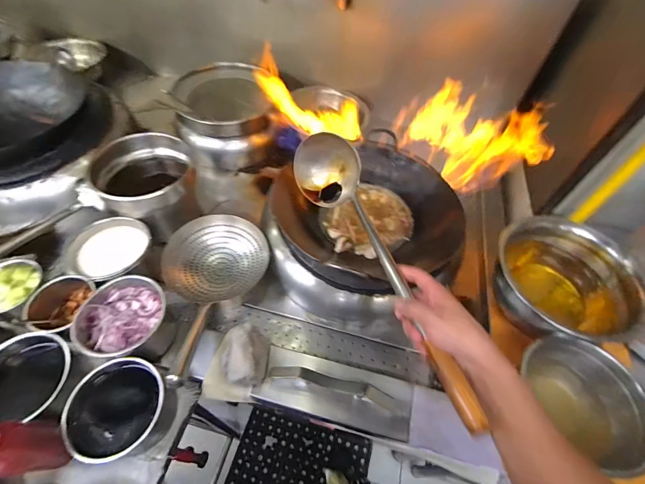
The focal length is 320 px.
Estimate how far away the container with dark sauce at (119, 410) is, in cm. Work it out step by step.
Opposite edges: (112, 359), (112, 460)
True size ≈ 18.2 cm
Size in the image = 460 − 359 = 101 px
Distance = focal length × true size / size in the image = 320 × 18.2 / 101 = 57.7 cm
